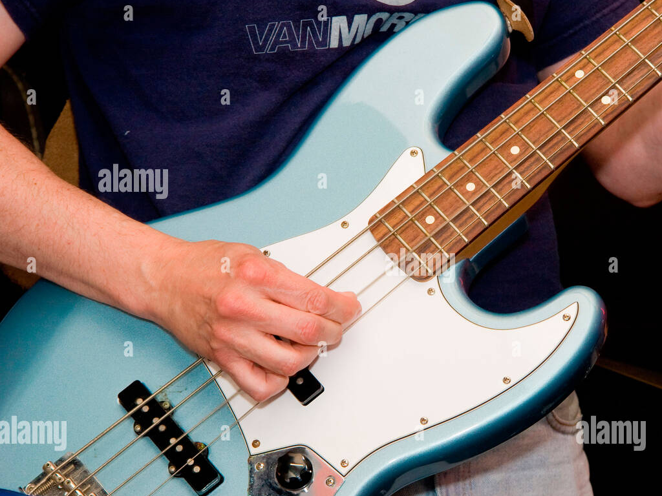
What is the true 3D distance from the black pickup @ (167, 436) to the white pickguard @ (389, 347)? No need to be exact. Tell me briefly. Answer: 0.17 m or so.
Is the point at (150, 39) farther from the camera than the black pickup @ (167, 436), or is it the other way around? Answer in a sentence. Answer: The point at (150, 39), it's more distant.
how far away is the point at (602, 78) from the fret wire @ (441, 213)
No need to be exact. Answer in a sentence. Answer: They're about 0.16 m apart.
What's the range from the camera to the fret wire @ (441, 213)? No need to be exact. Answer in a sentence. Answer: Its depth is about 0.66 m.
